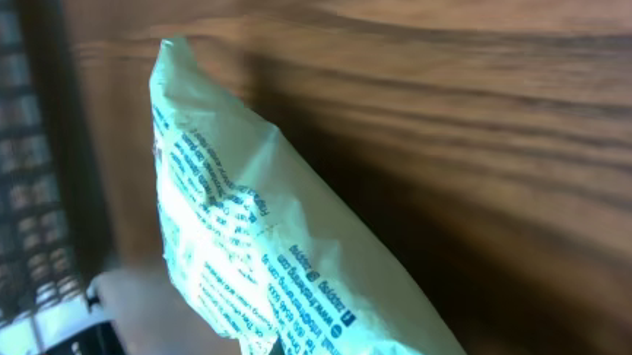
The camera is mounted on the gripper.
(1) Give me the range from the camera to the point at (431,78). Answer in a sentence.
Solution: From where the picture was taken, the point at (431,78) is about 9.6 cm away.
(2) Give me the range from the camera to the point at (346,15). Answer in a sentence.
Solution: From where the picture was taken, the point at (346,15) is about 11.4 cm away.
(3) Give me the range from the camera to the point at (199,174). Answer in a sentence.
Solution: From where the picture was taken, the point at (199,174) is about 11.1 cm away.
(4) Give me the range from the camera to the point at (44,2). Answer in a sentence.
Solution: From where the picture was taken, the point at (44,2) is about 45.4 cm away.
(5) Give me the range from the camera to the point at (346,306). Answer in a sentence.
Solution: From where the picture was taken, the point at (346,306) is about 7.7 cm away.
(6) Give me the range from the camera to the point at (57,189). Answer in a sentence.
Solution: From where the picture was taken, the point at (57,189) is about 46.6 cm away.
